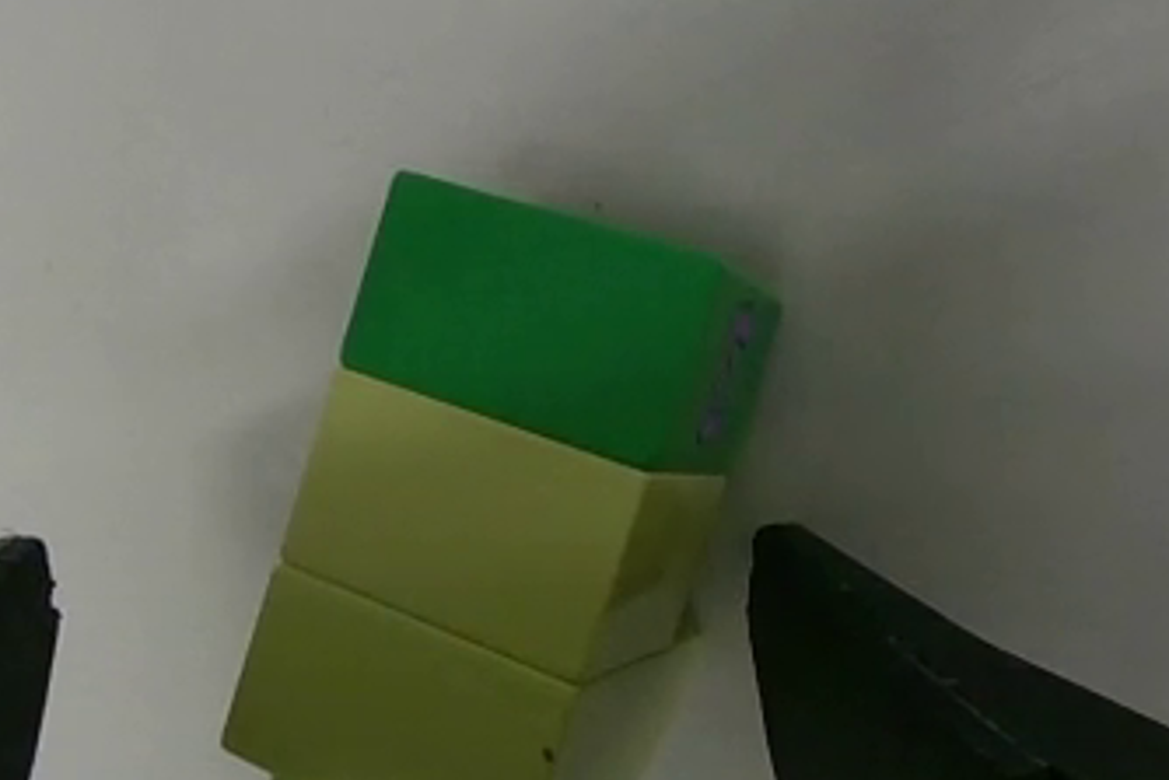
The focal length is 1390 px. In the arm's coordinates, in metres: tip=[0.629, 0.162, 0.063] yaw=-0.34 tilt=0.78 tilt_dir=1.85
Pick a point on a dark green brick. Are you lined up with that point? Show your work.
Dark green brick: pixel (586, 334)
Where the gripper would land if it went straight down: (399, 559)
Gap right in the picture ≈ 0.027 m
Gap up in the picture ≈ 0.030 m
Picture right, in the arm's axes = (cos(yaw), sin(yaw)) = (cos(-0.34), sin(-0.34)) = (0.943, -0.333)
Picture up, in the arm's axes = (-sin(yaw), cos(yaw)) = (0.333, 0.943)
Move = gap right * picture right + gap up * picture up = 0.027 * (0.943, -0.333) + 0.030 * (0.333, 0.943) = (0.035, 0.019) m
Target = tip + move = (0.629, 0.162) + (0.035, 0.019) = (0.664, 0.181) m
Distance to move = sqrt(0.035^2 + 0.019^2) = 0.040 m
Lined up (within 0.02 m)? 0.040 >= 0.02, so no
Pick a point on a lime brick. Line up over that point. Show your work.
Lime brick: pixel (554, 554)
Where the gripper would land if it went straight down: (399, 559)
Gap right in the picture ≈ 0.026 m
Gap up in the picture ≈ 0.011 m
Picture right, in the arm's axes = (cos(yaw), sin(yaw)) = (cos(-0.34), sin(-0.34)) = (0.943, -0.333)
Picture up, in the arm's axes = (-sin(yaw), cos(yaw)) = (0.333, 0.943)
Move = gap right * picture right + gap up * picture up = 0.026 * (0.943, -0.333) + 0.011 * (0.333, 0.943) = (0.028, 0.002) m
Target = tip + move = (0.629, 0.162) + (0.028, 0.002) = (0.657, 0.164) m
Distance to move = sqrt(0.028^2 + 0.002^2) = 0.028 m
Lined up before moving (within 0.02 m)? 0.028 >= 0.02, so no
